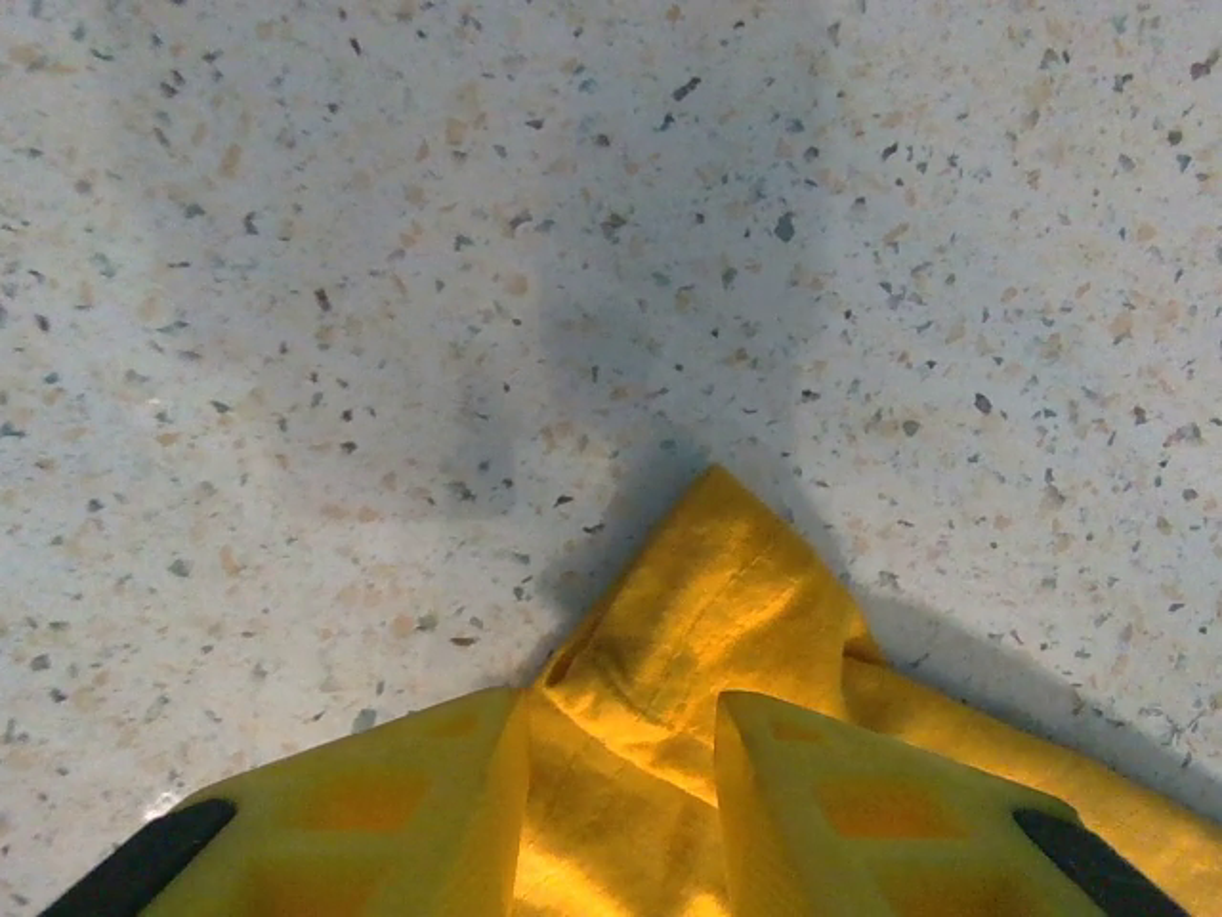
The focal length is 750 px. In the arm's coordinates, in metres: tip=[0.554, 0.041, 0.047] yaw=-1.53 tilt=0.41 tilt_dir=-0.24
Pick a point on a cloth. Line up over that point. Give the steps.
Cloth: pixel (728, 602)
Where the gripper would land: (605, 670)
Gap right in the picture ≈ 0.019 m
Gap up in the picture ≈ 0.010 m
Picture right, in the arm's axes = (cos(yaw), sin(yaw)) = (cos(-1.53), sin(-1.53)) = (0.041, -0.999)
Picture up, in the arm's axes = (-sin(yaw), cos(yaw)) = (0.999, 0.041)
Move = gap right × picture right + gap up × picture up = 0.019 × (0.041, -0.999) + 0.010 × (0.999, 0.041) = (0.011, -0.019) m
Goal = tip + move = (0.554, 0.041) + (0.011, -0.019) = (0.565, 0.022) m
Length of the move = √(0.011² + (-0.019)²) = 0.022 m
Lined up before the move (within 0.02 m)? 0.022 ≥ 0.02, so no
